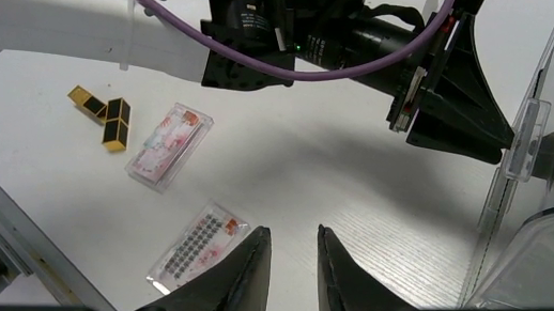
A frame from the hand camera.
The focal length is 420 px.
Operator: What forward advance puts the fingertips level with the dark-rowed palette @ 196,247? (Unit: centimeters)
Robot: 17.3 cm
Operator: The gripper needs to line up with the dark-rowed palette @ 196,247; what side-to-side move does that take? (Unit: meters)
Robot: 0.129 m to the left
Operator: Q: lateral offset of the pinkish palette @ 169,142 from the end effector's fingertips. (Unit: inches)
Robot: 7.2 in to the left
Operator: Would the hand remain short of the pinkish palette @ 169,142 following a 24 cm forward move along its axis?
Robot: yes
